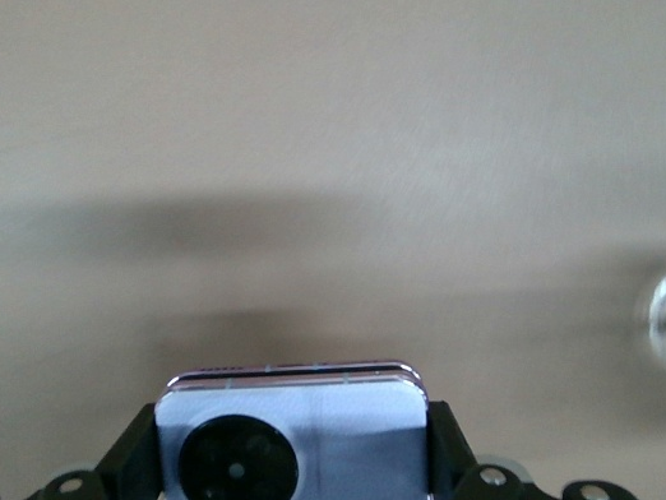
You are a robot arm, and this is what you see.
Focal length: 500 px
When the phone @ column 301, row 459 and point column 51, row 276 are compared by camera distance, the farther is point column 51, row 276.
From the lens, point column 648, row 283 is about 10 in away.
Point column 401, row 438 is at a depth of 5 in.
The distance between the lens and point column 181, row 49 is 9 in.
